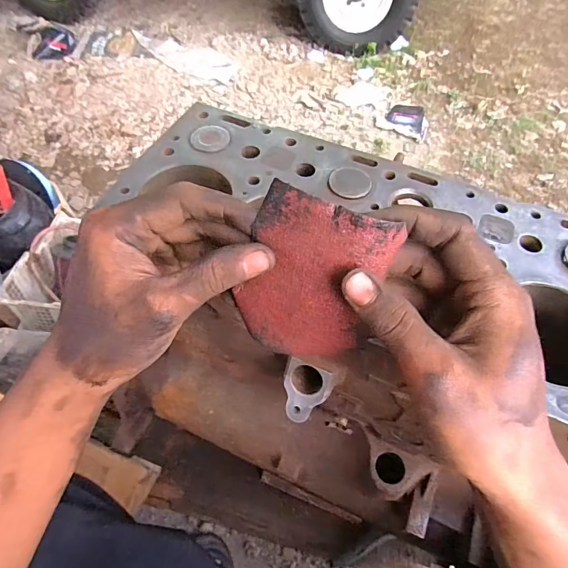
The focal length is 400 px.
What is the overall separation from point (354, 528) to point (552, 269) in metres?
0.489

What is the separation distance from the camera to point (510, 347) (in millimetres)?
166

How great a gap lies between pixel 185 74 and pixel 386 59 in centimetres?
117.6

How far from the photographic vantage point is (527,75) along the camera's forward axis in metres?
2.177

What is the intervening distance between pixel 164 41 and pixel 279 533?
8.792 feet

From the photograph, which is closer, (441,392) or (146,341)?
(441,392)

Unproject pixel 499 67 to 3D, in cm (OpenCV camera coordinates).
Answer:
(124.7, -125.3, 225.7)

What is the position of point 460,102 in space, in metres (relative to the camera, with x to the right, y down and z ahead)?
(0.940, -0.967, 2.083)

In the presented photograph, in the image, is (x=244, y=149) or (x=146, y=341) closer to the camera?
(x=146, y=341)

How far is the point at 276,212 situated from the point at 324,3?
2.531 metres

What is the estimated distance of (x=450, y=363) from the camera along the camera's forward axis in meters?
0.169

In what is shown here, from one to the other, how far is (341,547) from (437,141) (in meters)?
1.896

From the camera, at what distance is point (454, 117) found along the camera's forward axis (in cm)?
203.4

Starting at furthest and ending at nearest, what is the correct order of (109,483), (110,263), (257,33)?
1. (257,33)
2. (109,483)
3. (110,263)

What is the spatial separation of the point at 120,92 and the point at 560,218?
247.2 centimetres

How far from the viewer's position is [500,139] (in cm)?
191.2

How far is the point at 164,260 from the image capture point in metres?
0.240

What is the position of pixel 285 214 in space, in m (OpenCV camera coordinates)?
(0.001, -0.034, 0.197)

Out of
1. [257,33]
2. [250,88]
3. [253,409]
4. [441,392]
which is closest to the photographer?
[441,392]

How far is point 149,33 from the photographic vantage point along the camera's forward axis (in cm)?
245.7

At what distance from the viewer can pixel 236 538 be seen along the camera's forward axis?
0.621 m

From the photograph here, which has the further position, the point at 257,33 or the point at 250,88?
the point at 257,33

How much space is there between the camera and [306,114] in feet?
6.900
